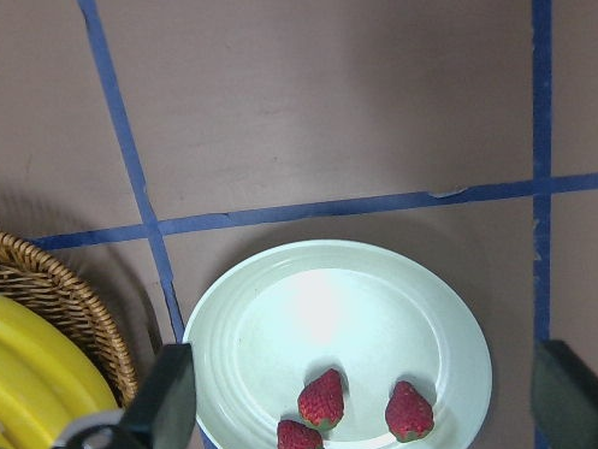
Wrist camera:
**Question:** Work out how far the spot at (489, 301) is from the camera's viewpoint.
**Answer:** 34.7 cm

**Question:** Guess how far the spot at (388, 264) is from the lens.
**Answer:** 32.8 cm

**Question:** For the spot at (342, 42) and the spot at (258, 414), which is farther from the camera?
**Answer:** the spot at (258, 414)

